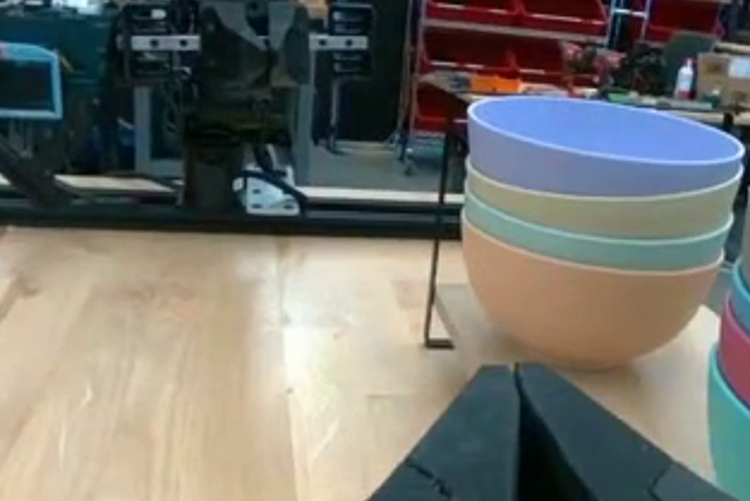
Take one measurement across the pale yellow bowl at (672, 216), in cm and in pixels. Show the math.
Real size ≈ 12.5 cm
Edge pixels: (477, 198), (729, 207)
Apparent size = √((729 − 477)² + (207 − 198)²) = 252 px
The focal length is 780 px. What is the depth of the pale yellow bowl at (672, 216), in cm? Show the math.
Distance = focal length × real size / apparent size = 780 × 12.5 / 252 = 38.7 cm
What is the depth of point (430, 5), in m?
4.49
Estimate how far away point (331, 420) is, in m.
0.45
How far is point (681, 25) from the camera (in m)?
4.89
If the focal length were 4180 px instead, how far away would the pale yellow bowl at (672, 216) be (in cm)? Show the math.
Distance = focal length × real size / apparent size = 4180 × 12.5 / 252 = 207.3 cm
